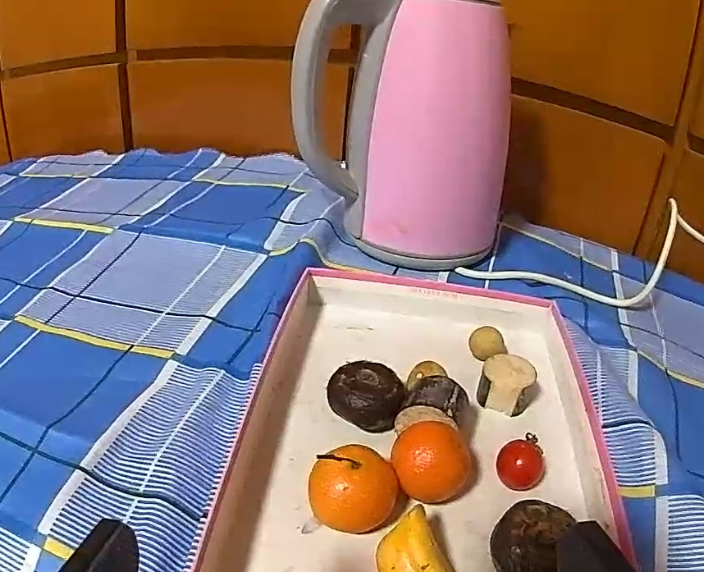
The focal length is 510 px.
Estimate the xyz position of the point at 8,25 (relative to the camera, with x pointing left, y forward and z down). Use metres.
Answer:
(0.630, 0.699, -0.529)

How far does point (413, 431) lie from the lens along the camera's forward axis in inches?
8.89

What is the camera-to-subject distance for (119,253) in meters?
0.437

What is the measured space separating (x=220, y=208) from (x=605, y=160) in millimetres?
427

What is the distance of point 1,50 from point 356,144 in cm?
83.6

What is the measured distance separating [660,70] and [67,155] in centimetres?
90.2

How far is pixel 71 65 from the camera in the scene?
0.699 meters

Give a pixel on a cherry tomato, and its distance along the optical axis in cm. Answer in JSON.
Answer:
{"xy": [519, 463], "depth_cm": 22.9}

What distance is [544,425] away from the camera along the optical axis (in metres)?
0.280

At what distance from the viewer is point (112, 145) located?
74.6cm

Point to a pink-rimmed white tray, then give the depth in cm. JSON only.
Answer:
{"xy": [268, 380], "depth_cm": 27.4}

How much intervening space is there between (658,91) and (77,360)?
1.959ft

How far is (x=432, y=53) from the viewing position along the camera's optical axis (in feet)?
1.139

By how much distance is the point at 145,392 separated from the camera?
285 mm

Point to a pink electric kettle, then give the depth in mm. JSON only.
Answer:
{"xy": [418, 123], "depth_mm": 373}

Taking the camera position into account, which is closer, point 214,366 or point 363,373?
point 363,373

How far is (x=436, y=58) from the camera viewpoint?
1.143 ft

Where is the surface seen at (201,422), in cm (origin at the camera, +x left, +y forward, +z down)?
(8.4, 26.4, 7.4)

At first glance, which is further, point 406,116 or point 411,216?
point 411,216

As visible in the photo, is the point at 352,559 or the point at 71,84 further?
the point at 71,84
